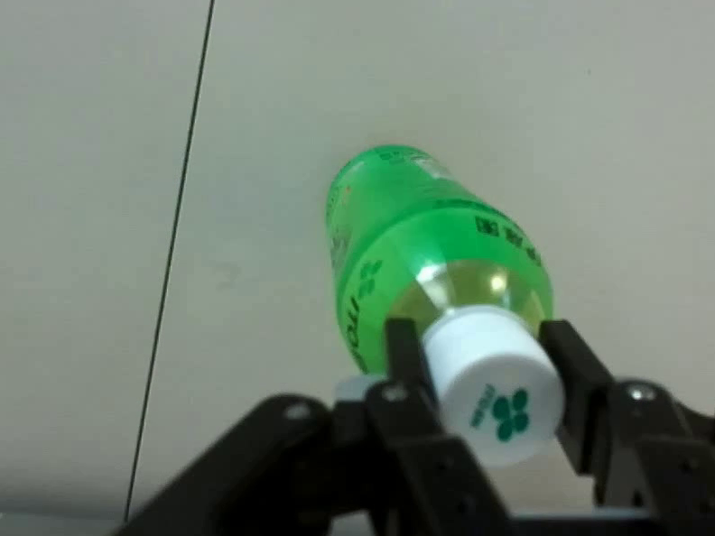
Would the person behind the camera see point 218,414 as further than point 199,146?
Yes

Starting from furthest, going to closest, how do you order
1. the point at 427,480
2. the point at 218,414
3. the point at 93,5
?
the point at 218,414, the point at 93,5, the point at 427,480

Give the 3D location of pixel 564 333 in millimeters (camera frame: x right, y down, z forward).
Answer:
(49, 16, 156)

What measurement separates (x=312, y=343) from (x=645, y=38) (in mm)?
244

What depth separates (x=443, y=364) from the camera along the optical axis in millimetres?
149

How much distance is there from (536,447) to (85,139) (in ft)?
0.93

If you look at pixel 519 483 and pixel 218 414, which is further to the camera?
pixel 519 483

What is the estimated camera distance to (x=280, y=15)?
332mm

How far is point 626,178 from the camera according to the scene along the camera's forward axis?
37.2 centimetres

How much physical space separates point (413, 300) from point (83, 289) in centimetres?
25.3

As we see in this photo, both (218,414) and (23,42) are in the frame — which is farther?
(218,414)

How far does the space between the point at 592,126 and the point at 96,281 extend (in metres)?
0.28

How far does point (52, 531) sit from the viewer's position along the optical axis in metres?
0.38

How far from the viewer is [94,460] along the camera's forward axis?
39.8 centimetres

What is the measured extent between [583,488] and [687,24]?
0.29 meters

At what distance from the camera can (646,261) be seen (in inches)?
15.31

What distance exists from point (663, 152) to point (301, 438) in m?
0.33

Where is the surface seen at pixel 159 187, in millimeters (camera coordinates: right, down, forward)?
(-105, -43, 352)

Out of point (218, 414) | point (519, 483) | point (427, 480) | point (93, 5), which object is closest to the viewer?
point (427, 480)

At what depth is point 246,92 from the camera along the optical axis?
1.121ft

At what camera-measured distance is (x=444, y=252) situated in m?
0.18

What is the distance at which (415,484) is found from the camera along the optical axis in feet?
0.30

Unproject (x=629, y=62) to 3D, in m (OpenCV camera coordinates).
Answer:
(0.144, -0.108, 0.353)
